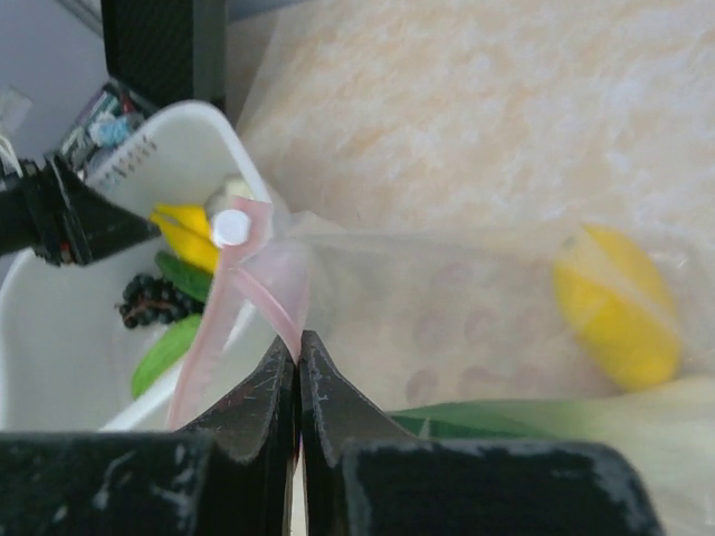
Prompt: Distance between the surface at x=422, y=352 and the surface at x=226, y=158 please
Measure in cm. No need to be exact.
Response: 30 cm

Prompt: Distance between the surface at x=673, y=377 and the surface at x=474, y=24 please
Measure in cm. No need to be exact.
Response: 40 cm

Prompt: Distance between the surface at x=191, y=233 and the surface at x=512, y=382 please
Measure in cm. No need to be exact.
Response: 36 cm

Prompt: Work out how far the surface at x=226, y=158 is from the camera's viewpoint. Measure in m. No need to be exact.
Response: 0.52 m

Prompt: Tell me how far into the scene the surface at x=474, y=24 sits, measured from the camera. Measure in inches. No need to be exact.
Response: 21 in

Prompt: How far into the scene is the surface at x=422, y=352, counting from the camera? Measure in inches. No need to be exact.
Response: 15 in

